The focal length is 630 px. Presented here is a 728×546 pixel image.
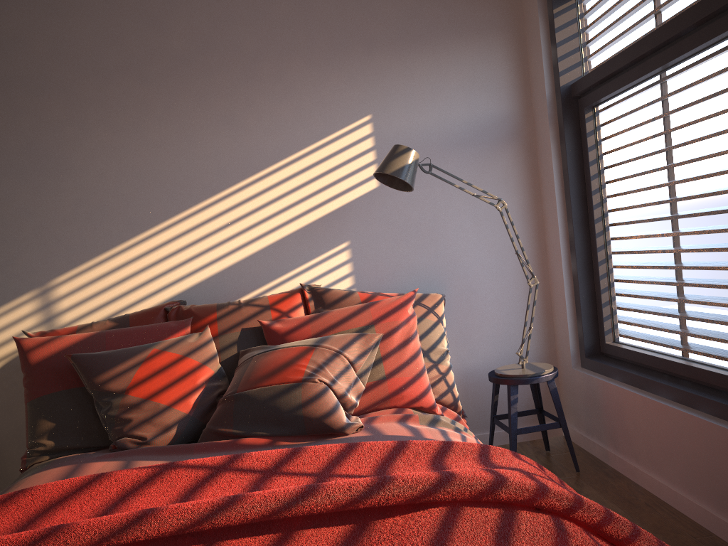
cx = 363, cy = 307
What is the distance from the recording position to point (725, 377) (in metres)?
2.30

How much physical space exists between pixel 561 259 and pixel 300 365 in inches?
64.0

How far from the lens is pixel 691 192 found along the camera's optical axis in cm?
243

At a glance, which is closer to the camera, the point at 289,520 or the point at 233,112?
the point at 289,520

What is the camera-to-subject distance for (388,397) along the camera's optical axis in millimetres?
2554

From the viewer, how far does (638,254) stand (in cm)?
286

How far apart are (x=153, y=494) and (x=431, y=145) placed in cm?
237

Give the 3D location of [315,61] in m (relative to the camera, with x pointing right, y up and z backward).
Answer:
(-0.25, 1.27, -3.26)

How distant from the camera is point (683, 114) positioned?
2416 millimetres

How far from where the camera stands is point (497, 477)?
145cm

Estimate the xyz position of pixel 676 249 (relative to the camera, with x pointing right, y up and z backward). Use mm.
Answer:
(1277, 236, -2574)

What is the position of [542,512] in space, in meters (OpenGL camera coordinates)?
(0.41, -0.47, -1.44)

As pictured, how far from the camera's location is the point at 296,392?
7.47 feet

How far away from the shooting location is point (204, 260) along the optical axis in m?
3.27

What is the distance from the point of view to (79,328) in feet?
9.84

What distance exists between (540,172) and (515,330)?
2.85 feet

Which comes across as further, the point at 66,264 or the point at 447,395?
the point at 66,264

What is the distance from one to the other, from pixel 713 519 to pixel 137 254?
280cm

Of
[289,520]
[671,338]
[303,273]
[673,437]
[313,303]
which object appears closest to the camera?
[289,520]

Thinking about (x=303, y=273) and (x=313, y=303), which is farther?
(x=303, y=273)

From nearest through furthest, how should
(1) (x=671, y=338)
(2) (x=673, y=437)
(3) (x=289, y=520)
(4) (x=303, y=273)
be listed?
(3) (x=289, y=520)
(2) (x=673, y=437)
(1) (x=671, y=338)
(4) (x=303, y=273)

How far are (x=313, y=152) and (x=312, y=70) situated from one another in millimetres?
421

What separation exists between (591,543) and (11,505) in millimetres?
1457
